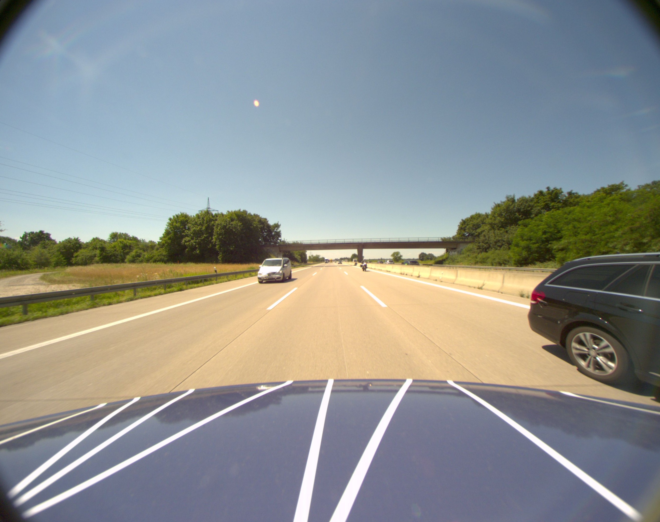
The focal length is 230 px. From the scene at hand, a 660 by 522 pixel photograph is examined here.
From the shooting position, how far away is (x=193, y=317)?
7299 mm

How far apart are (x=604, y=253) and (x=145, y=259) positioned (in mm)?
98074

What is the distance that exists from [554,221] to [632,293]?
43.5 m

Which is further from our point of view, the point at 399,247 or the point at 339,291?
the point at 399,247

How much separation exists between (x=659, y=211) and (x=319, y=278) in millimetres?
32930

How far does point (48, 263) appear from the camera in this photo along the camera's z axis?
5800cm

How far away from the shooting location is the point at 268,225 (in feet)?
256

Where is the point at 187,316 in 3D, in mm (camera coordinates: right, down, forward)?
(-4660, 1708, 7481)

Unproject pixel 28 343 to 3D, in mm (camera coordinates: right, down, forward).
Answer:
(-6890, 1812, 5280)

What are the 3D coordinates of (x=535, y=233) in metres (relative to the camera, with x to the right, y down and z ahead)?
(31.05, -4.58, 35.22)

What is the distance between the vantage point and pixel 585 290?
3.87 meters

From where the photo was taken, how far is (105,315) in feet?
26.3

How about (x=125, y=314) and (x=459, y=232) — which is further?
(x=459, y=232)

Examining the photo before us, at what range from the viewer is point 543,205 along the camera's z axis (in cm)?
4811

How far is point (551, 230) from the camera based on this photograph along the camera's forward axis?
113 ft

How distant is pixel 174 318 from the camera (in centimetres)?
722

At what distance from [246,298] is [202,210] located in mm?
70320

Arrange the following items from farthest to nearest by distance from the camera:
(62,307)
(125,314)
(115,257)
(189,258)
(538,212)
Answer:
(115,257), (189,258), (538,212), (62,307), (125,314)

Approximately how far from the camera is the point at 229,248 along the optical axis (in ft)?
195

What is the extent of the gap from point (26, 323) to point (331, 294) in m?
10.2

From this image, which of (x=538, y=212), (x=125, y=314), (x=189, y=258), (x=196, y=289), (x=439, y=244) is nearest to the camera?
(x=125, y=314)

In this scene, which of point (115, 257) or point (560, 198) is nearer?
point (560, 198)

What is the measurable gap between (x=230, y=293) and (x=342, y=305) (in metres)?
7.22
